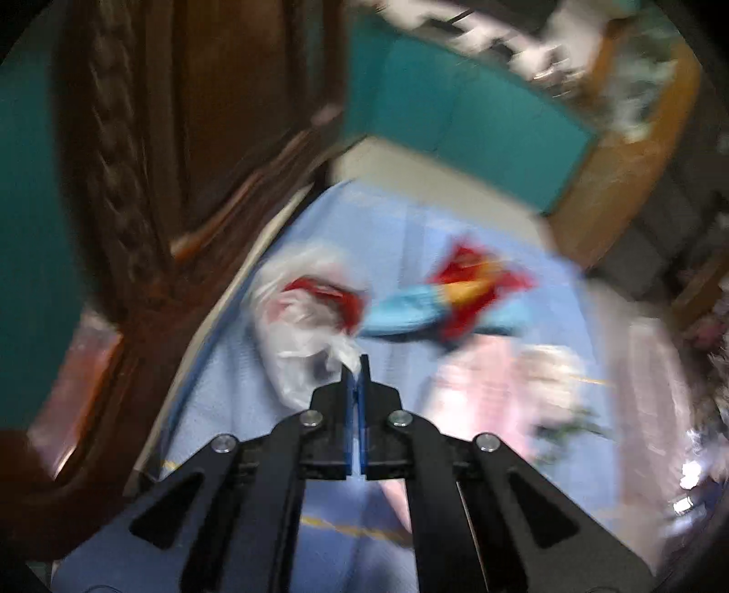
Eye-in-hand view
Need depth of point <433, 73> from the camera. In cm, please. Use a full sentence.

In this image, the depth of point <433, 73> is roughly 115.8 cm.

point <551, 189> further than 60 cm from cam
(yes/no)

yes

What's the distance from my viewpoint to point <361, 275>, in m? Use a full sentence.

Seen from the camera, point <361, 275> lies at a depth of 0.265 m.

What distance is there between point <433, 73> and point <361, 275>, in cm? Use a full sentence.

A straight line from point <433, 73> to point <361, 275> would be 157.5 cm long.

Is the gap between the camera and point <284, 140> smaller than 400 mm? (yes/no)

yes

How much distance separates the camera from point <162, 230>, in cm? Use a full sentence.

Point <162, 230> sits 8.4 cm from the camera.

